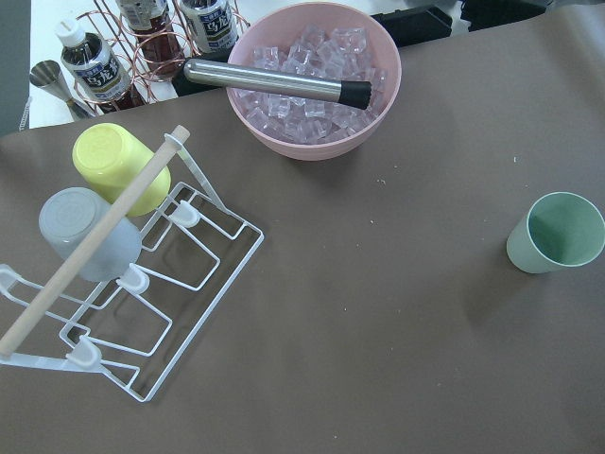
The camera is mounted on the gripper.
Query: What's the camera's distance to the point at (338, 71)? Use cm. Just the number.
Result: 52.7
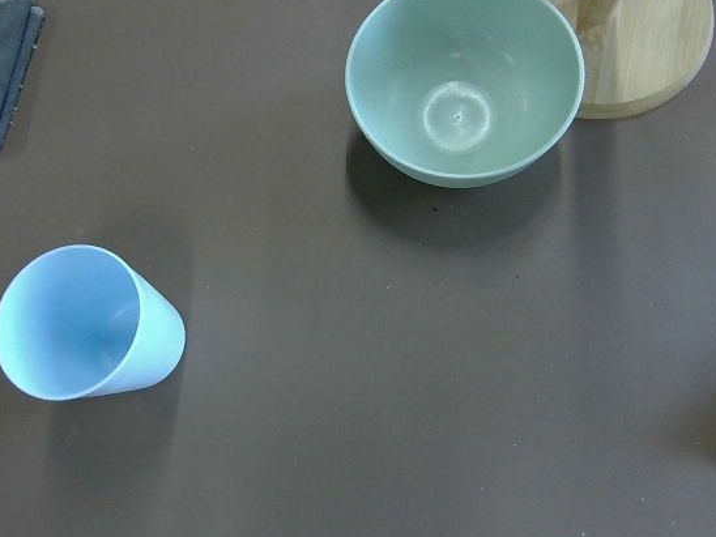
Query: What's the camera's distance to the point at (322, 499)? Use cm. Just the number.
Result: 34.3
